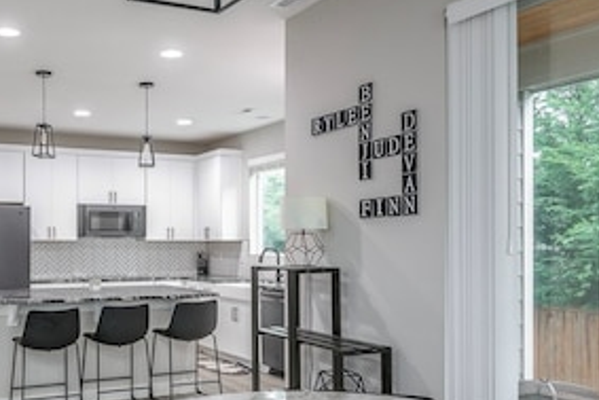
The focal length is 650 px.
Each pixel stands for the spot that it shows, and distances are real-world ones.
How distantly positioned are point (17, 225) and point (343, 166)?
4139 mm

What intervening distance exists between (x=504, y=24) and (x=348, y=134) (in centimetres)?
100

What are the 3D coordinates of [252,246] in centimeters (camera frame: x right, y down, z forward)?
(-57, 55, 763)

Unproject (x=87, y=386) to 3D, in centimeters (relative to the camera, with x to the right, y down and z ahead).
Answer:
(-165, 146, 481)

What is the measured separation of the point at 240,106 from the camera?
21.3 ft

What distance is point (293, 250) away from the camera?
4.13 meters

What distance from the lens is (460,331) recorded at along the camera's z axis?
2999 millimetres

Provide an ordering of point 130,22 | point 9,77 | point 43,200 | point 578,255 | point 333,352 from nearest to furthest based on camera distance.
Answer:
1. point 578,255
2. point 333,352
3. point 130,22
4. point 9,77
5. point 43,200

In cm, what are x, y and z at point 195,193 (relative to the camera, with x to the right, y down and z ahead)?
(-132, -7, 816)

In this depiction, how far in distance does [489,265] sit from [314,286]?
4.00ft

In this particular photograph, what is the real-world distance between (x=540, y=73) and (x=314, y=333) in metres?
1.73

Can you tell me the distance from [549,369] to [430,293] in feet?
1.87

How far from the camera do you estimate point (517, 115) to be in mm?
2941

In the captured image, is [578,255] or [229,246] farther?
[229,246]

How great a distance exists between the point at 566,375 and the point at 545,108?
42.8 inches

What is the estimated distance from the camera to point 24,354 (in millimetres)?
4444

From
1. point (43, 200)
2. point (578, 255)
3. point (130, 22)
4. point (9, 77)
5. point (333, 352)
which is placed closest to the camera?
point (578, 255)

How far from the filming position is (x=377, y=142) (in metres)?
3.51

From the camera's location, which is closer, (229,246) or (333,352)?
(333,352)

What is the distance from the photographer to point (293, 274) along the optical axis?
361cm

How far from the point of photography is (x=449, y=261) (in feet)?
10.1

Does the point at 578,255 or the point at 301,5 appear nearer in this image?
the point at 578,255

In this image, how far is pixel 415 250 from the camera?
327 centimetres
